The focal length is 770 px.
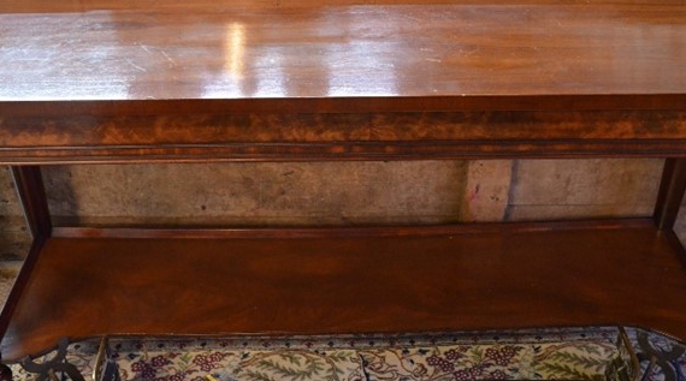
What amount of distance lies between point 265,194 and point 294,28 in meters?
0.69

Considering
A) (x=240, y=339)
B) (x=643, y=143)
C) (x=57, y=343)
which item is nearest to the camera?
(x=643, y=143)

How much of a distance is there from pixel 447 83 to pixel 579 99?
21 centimetres

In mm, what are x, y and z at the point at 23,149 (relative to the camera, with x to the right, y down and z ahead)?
(-516, -66, 1261)

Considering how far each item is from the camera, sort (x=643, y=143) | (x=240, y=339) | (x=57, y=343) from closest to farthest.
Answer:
(x=643, y=143) < (x=57, y=343) < (x=240, y=339)

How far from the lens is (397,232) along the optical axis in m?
2.01

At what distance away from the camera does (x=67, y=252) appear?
1.94 meters

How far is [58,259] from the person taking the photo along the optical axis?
1.92 m

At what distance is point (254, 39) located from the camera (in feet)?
4.53

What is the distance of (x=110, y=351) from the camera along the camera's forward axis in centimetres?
187

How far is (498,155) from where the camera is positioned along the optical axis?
4.25 feet

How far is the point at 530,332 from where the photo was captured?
2.04 m

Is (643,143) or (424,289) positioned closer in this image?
(643,143)

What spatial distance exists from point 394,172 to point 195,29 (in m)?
0.75

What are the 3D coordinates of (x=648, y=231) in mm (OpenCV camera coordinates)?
(813, 109, 2044)

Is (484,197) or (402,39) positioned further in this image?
(484,197)

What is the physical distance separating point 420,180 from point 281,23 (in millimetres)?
715

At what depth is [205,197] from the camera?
2.03 m

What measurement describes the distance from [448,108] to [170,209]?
1077mm

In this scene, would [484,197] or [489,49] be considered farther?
[484,197]

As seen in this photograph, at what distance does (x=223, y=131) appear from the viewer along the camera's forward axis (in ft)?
4.12

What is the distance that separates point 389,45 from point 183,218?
37.0 inches

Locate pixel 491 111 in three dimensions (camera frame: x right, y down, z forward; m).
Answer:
(0.24, -0.13, 1.24)
